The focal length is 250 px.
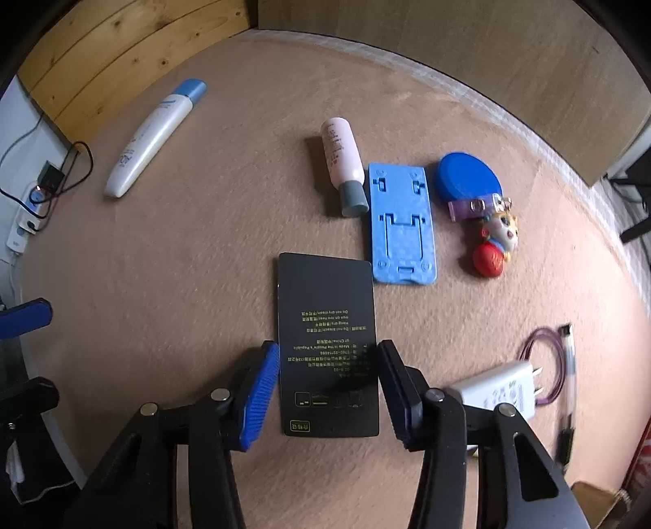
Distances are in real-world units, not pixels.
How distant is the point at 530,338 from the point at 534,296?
0.029 metres

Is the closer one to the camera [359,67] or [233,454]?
[233,454]

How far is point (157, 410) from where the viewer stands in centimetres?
6.3

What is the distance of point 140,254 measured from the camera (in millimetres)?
147

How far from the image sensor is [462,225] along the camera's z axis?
5.47 inches

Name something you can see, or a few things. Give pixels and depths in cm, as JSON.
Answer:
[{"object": "textured blue plastic stand", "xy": [402, 228], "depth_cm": 13.4}, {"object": "flat black card", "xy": [328, 346], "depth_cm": 12.4}, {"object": "smooth pink bottle", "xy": [341, 159], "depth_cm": 13.4}]

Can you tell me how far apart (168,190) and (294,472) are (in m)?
0.213

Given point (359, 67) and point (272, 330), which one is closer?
point (272, 330)

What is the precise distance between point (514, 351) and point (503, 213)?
0.276 feet

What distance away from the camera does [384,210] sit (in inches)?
5.36

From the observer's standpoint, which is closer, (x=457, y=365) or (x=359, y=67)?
(x=457, y=365)

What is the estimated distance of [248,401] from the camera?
0.074 meters

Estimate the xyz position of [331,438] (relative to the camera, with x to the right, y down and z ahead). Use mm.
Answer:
(3, 82, 113)

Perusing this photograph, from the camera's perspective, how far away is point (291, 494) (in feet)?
0.342

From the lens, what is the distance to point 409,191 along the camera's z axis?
0.138 metres

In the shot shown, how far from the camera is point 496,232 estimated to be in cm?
11.9

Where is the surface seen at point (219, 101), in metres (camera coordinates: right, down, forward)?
(-0.108, -0.181, 0.186)

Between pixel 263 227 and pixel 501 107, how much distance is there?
287mm
